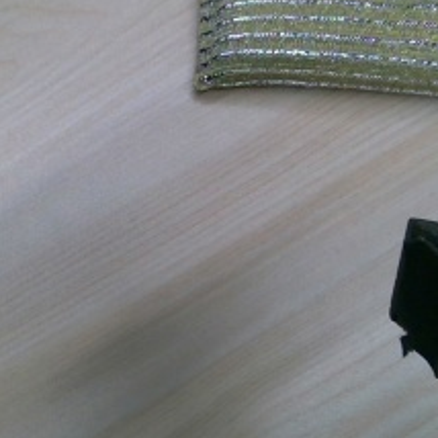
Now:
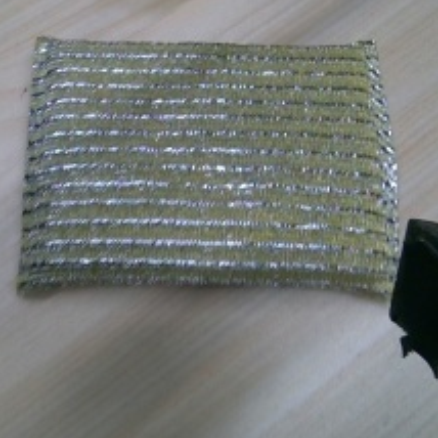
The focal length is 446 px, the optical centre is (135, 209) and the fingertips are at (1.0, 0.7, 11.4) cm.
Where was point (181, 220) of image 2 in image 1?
[364, 19]
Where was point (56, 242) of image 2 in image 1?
[240, 35]
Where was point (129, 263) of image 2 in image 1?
[313, 55]
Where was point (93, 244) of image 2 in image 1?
[277, 37]
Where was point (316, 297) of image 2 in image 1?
out of view
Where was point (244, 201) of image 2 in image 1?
[426, 6]
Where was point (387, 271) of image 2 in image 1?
out of view
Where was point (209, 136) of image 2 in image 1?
out of view
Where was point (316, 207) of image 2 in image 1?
out of view
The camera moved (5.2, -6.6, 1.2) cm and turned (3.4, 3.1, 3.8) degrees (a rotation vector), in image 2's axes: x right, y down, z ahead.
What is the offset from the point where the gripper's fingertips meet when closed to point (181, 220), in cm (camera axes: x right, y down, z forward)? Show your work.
Same point in image 1: (364, 19)
Lens distortion: small
Corrected for the turn = (364, 19) rotated by (-3.4, -3.1, -3.8) degrees = (318, 41)
Shift in y = 41 − 220 = -179 px
Pixels from centre = 41 − 209 = -168 px
Depth = (focal length × move down − pixels from centre × move ahead) / shift = (446 × (-6.6) − (-168) × 1.2) / (-179) = (-2943.6 − (-201.6)) / (-179) = -2742 / (-179) = 15.3 cm
Right of the camera = (x − centre x) × depth / focal length = (181 − 135) × 15.3 / 446 = 1.6 cm
Down from the camera = (y − centre y) × depth / focal length = (220 − 209) × 15.3 / 446 = 0.4 cm
From the fingertips = (right, down, depth) − fingertips = (1.6, 0.4, 15.3) − (1.0, 0.7, 11.4) = (0.6, -0.3, 3.9) cm
Between the fingers? no
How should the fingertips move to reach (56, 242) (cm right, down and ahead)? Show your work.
Same point in image 1: (240, 35)
Lens distortion: small
Corrected for the turn = (240, 35) rotated by (-3.4, -3.1, -3.8) degrees = (202, 61)
Shift in y = 61 − 242 = -181 px
Pixels from centre = 61 − 209 = -148 px
Depth = (focal length × move down − pixels from centre × move ahead) / shift = (446 × (-6.6) − (-148) × 1.2) / (-181) = (-2943.6 − (-177.6)) / (-181) = -2766 / (-181) = 15.3 cm
Right of the camera = (x − centre x) × depth / focal length = (56 − 135) × 15.3 / 446 = -2.7 cm
Down from the camera = (y − centre y) × depth / focal length = (242 − 209) × 15.3 / 446 = 1.1 cm
From the fingertips = (right, down, depth) − fingertips = (-2.7, 1.1, 15.3) − (1.0, 0.7, 11.4) = (-3.7, 0.4, 3.9) cm
Between the fingers? no
